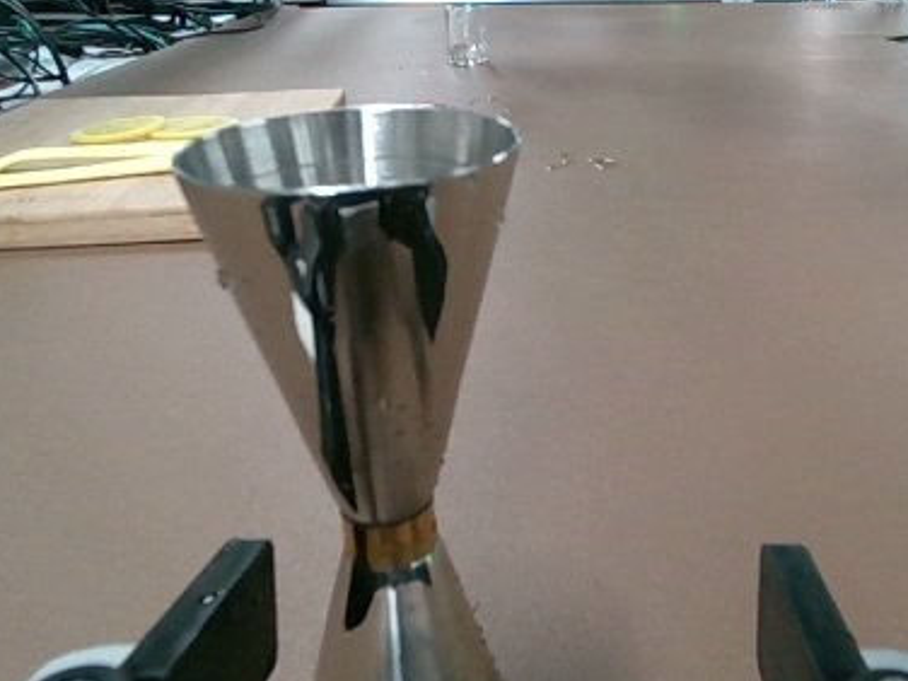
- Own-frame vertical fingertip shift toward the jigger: up
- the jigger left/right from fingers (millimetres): left by 17
